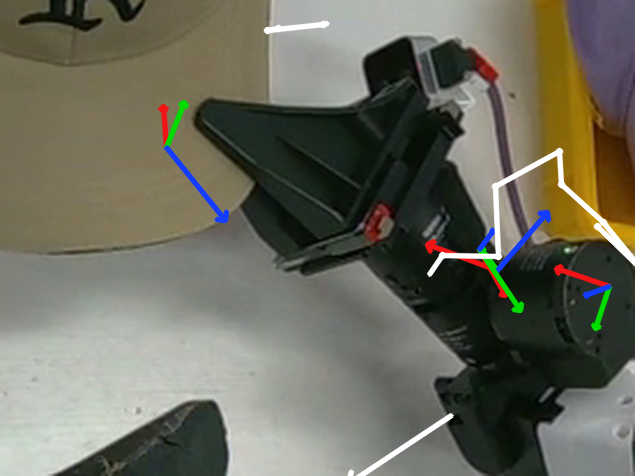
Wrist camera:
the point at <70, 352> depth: 49.2 centimetres
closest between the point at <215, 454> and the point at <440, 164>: the point at <215, 454>
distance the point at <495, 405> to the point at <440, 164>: 13.4 centimetres
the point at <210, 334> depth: 52.5 centimetres
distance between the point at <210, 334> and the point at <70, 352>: 7.6 centimetres
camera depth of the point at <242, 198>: 40.6 centimetres
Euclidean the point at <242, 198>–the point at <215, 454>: 26.2 centimetres
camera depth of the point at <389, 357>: 56.7 centimetres
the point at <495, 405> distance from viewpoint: 47.3 centimetres
